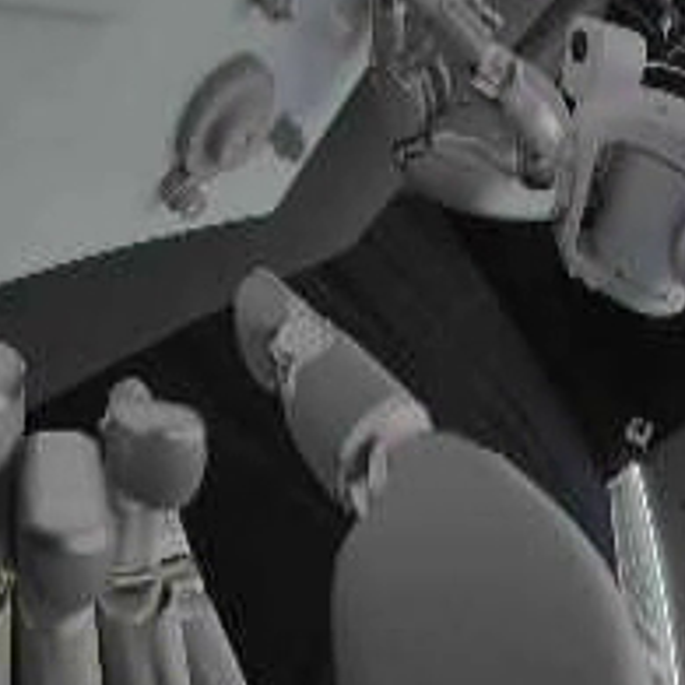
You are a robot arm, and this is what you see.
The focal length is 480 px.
What is the distance between the camera and the spot at pixel (648, 388) in cm? Tell me briefly. Answer: 232.0 cm from the camera.
How far is the spot at pixel (26, 194) from me, looking through this camera in cm? Tell me briefly. Answer: Depth: 16.1 cm.
What depth does the camera see the spot at pixel (12, 205) at in cm? Tell me briefly. Answer: The depth is 15.7 cm.
Which is the closer of the two, the spot at pixel (335, 5) or the spot at pixel (338, 128)? Tell me briefly. Answer: the spot at pixel (335, 5)
Of the spot at pixel (627, 500) and the spot at pixel (310, 29), which sits deeper in the scene? Tell me briefly. Answer: The spot at pixel (627, 500).
